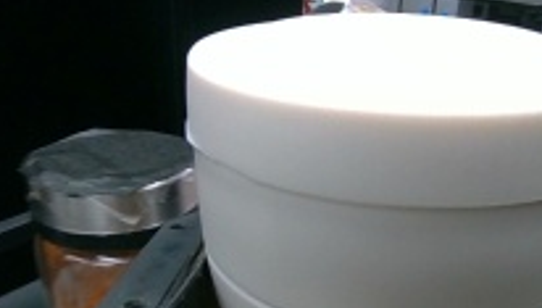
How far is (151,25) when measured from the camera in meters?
1.43

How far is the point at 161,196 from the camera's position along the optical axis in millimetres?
160

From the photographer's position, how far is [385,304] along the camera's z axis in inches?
2.24

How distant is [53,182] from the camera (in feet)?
0.53

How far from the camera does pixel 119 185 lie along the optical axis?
158 mm

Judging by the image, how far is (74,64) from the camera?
4.870 ft

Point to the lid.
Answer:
[406, 132]
